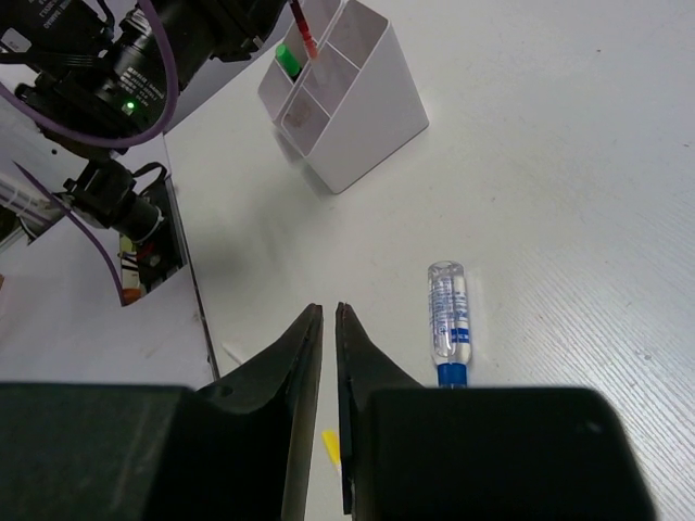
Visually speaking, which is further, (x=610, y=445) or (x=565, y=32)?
(x=565, y=32)

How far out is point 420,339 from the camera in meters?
0.380

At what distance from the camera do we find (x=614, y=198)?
36.0 centimetres

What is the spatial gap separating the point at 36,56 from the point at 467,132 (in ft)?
1.284

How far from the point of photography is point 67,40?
287mm

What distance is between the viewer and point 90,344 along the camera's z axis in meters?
0.600

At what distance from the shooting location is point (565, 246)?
360 mm

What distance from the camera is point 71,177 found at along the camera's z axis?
536mm

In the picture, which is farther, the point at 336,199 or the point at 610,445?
the point at 336,199

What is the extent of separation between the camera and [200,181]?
2.228 ft

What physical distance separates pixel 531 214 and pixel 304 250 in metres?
0.247

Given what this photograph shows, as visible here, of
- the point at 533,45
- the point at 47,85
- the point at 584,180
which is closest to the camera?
the point at 47,85

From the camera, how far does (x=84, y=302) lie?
2.175ft

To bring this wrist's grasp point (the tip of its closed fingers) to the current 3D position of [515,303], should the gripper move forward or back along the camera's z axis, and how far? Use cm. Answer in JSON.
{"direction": "forward", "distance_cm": 20.7}

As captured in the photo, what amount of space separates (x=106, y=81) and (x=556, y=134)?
0.397 metres

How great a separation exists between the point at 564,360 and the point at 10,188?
3.190 feet

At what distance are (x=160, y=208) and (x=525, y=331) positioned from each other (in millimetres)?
561

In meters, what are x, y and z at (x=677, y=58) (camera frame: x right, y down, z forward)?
(0.309, -0.196, 0.396)

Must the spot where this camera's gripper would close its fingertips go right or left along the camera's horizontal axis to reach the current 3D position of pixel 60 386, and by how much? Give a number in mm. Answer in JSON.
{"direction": "left", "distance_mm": 17}

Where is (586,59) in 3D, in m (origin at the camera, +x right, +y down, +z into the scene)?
(0.252, -0.219, 0.443)

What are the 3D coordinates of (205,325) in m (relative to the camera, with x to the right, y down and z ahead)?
(-0.172, 0.070, 0.515)

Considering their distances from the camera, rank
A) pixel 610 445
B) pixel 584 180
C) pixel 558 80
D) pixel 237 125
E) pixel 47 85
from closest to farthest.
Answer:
1. pixel 610 445
2. pixel 47 85
3. pixel 584 180
4. pixel 558 80
5. pixel 237 125

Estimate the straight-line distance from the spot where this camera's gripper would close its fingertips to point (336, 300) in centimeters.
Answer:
29.4

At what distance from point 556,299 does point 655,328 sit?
6.8 cm

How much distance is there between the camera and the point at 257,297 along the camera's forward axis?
0.497 m

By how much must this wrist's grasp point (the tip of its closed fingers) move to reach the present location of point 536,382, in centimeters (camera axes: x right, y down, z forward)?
(15.0, 7.1, 17.1)
